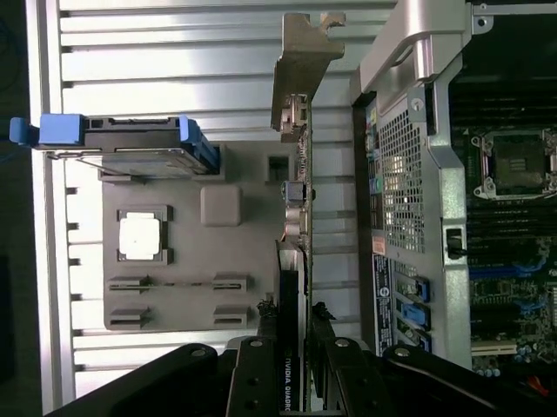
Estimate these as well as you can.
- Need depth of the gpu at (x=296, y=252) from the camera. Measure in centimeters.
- 14.2 centimeters
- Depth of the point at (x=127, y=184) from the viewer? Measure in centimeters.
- 37.5 centimeters
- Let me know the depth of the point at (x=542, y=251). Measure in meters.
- 0.373 meters
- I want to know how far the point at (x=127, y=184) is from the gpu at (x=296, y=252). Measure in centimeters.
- 29.4 centimeters
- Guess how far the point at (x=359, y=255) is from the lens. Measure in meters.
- 0.375 meters
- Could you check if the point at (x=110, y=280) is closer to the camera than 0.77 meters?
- Yep
